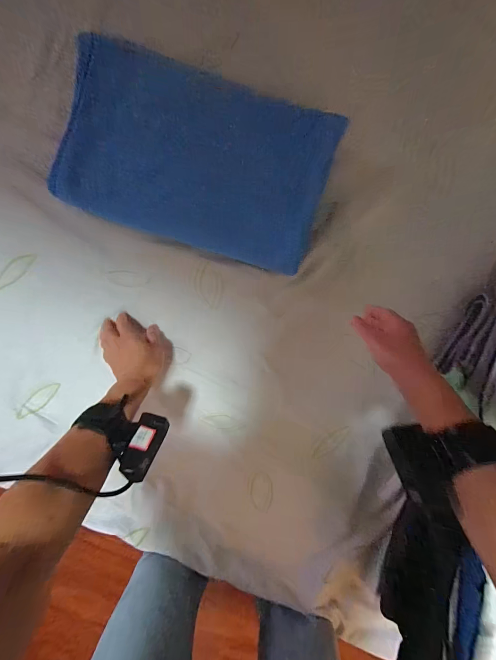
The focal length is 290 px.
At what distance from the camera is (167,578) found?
422 mm

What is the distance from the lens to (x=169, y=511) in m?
0.459

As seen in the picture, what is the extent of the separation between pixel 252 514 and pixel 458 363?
1.316 ft

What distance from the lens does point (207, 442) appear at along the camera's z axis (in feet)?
1.607

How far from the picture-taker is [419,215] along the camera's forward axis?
0.480 metres

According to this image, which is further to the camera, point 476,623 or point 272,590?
point 272,590

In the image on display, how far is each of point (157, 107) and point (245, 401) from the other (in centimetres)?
45.2

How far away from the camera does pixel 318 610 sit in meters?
0.450

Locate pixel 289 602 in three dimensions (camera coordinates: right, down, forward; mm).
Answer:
(64, 417, 446)

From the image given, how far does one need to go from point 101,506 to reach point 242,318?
1.218ft

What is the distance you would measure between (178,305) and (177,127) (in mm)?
248

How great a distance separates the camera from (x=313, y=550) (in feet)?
1.515

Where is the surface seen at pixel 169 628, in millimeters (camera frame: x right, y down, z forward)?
(-106, 406, 396)

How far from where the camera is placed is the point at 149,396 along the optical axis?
17.61 inches

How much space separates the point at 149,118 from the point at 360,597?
0.793 m

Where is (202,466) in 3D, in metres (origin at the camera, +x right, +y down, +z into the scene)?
(-0.075, 0.227, 0.484)

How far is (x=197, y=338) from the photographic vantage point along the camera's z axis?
474 mm

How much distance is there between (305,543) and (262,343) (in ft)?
1.064

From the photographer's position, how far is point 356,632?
45.8 centimetres

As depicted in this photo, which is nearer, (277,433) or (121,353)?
(121,353)
